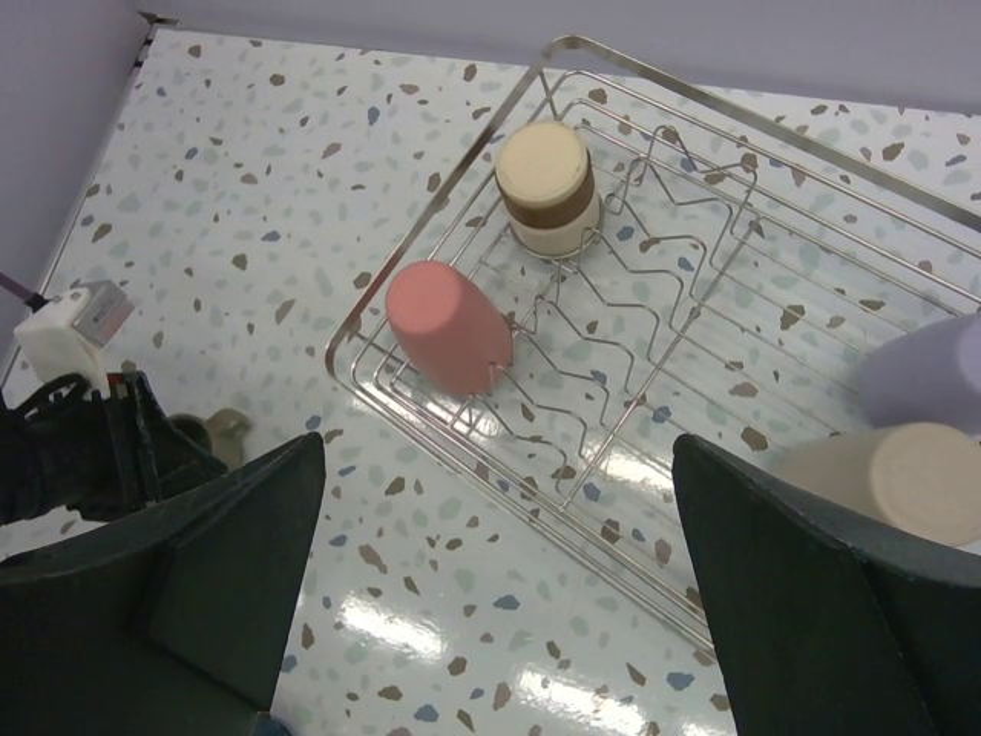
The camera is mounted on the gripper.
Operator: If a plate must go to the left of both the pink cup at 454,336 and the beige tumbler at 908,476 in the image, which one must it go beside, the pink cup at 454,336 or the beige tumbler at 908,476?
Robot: the pink cup
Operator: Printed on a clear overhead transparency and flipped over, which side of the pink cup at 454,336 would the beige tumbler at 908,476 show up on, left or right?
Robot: left
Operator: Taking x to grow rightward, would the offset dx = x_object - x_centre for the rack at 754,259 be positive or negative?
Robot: positive
